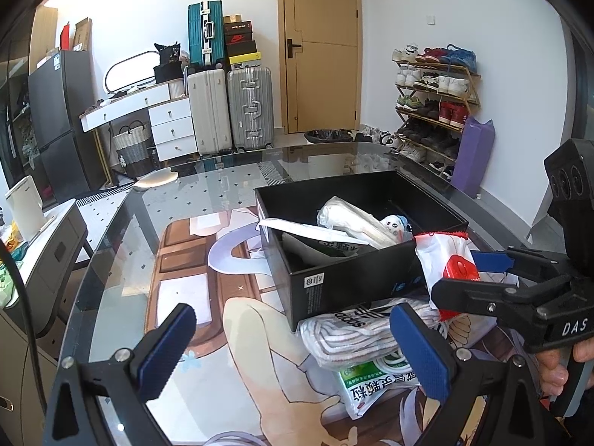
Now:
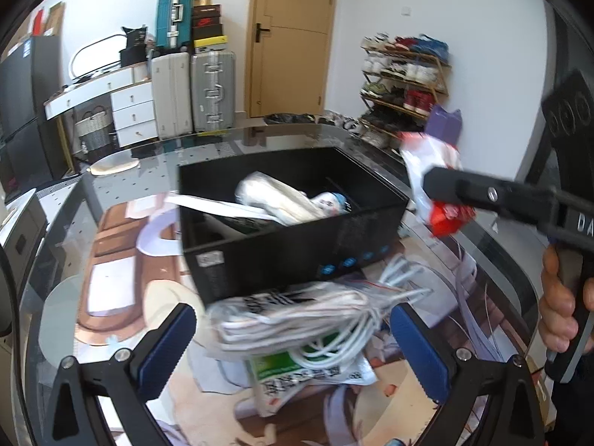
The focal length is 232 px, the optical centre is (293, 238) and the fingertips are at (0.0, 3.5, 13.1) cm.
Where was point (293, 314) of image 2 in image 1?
[386, 326]
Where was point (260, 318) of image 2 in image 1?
[360, 331]
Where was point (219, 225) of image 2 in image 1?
[297, 245]
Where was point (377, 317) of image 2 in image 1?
[446, 327]
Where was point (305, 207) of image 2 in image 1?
[382, 231]
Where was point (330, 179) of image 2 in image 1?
[392, 201]
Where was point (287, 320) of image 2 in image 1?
[382, 331]
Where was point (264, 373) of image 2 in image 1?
[352, 381]
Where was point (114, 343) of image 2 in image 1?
[192, 359]
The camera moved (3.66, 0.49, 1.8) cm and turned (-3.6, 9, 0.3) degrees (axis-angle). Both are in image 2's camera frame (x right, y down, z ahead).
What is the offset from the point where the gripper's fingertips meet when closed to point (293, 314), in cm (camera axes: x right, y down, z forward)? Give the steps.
In image 1: (386, 326)
Lens distortion: too large to triangulate
Estimated depth: about 11.6 cm
Right of the camera: about 0.0 cm
Down from the camera: about 4.0 cm
Offset = (right, down, depth) - fingertips = (0.0, 4.0, 11.6) - (0.0, 3.5, 13.1) = (0.0, 0.5, -1.5) cm
Would the fingertips close on that exact spot? yes
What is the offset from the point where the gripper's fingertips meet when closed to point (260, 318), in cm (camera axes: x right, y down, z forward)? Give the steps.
In image 1: (360, 331)
Lens distortion: too large to triangulate
Estimated depth: about 11.2 cm
Right of the camera: about -1.7 cm
Down from the camera: about 4.1 cm
Offset = (right, down, depth) - fingertips = (-1.7, 4.1, 11.2) - (0.0, 3.5, 13.1) = (-1.7, 0.6, -1.9) cm
Would the fingertips close on that exact spot? yes
